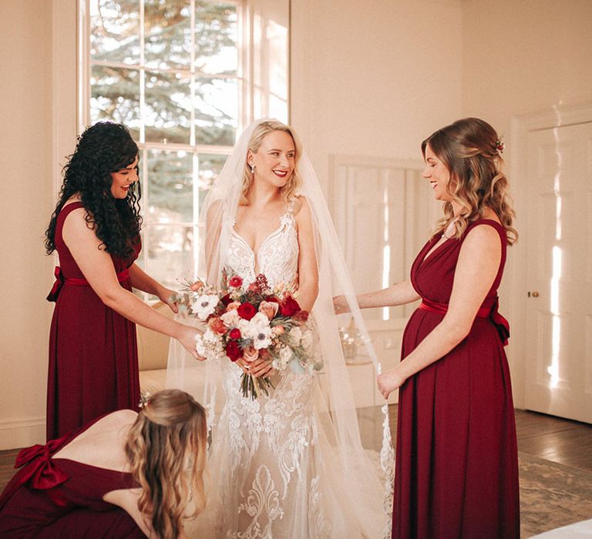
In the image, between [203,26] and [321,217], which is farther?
[203,26]

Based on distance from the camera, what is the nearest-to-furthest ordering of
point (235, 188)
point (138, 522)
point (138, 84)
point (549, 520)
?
1. point (138, 522)
2. point (235, 188)
3. point (549, 520)
4. point (138, 84)

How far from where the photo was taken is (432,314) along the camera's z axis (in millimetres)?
2656

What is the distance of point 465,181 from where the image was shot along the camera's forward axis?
2512 millimetres

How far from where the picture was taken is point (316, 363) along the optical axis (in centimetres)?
286

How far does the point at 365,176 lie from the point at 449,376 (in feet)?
14.7

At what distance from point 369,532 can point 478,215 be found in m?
1.65

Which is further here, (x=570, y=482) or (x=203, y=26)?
(x=203, y=26)

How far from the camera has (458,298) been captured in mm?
2434

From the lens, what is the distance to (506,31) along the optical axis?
22.5 feet

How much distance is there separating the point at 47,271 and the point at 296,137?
285 cm

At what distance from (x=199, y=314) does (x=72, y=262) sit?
29.5 inches

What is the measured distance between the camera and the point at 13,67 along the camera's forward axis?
16.9 feet

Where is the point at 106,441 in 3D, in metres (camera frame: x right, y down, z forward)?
(-0.64, 0.58, 2.38)

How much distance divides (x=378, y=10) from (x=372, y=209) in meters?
1.93

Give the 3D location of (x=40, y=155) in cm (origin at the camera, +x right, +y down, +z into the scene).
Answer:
(-191, -86, 526)

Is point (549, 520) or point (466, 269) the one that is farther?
point (549, 520)

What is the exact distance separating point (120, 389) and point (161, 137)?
10.8ft

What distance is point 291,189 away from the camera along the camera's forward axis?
10.7 ft

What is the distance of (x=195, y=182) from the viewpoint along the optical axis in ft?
20.2

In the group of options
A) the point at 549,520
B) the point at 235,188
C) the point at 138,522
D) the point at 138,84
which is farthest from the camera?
the point at 138,84

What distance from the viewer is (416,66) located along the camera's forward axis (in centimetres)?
707

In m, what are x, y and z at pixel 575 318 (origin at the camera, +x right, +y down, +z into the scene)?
(2.48, 0.43, 6.24)
